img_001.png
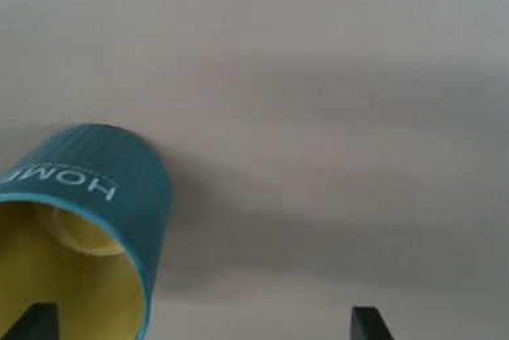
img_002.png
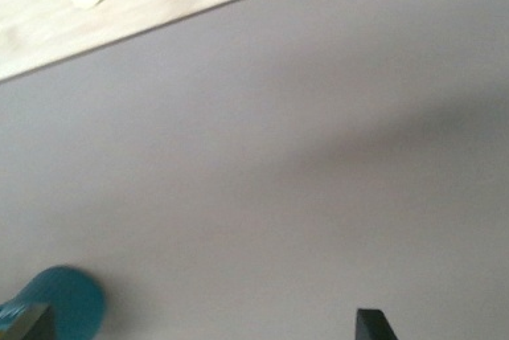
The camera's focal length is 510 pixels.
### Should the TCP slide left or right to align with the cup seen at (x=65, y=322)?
left

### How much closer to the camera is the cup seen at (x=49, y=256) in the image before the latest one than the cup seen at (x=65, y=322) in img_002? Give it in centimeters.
14.8

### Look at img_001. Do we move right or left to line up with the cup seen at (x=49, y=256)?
left

